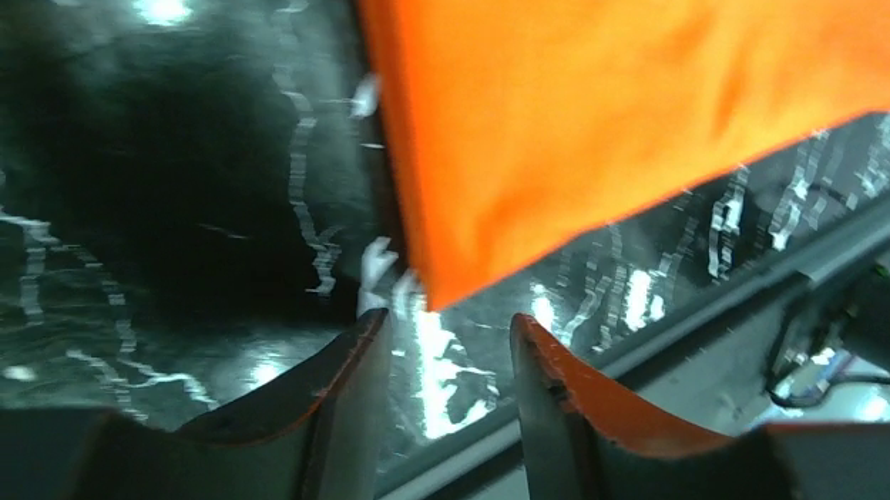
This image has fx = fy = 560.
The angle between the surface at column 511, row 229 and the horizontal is 3 deg.
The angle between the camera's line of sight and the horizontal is 46 deg.
